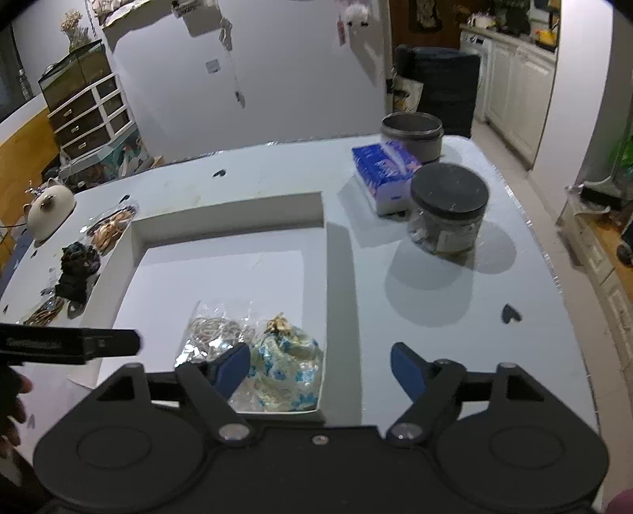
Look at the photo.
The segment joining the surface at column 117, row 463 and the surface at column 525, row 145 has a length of 232.1 cm.
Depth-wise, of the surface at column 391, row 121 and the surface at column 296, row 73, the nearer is the surface at column 391, row 121.
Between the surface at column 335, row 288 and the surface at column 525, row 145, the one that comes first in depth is the surface at column 335, row 288.
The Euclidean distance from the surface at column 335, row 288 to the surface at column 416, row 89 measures 109.3 cm.
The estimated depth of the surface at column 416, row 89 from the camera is 100.1 cm.
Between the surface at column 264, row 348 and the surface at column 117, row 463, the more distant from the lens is the surface at column 264, row 348.
